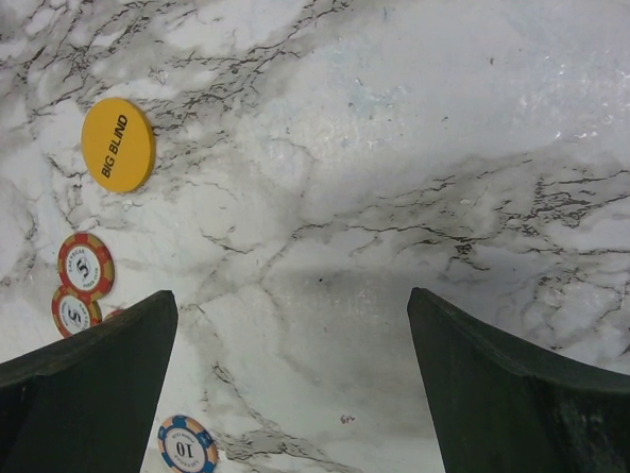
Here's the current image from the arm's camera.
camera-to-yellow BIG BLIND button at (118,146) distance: 21.1 cm
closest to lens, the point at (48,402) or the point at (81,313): the point at (48,402)
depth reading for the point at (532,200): 14.9 cm
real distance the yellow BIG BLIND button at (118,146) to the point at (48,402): 16.6 cm
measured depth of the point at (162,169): 20.8 cm
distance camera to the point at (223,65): 18.6 cm
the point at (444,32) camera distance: 15.0 cm
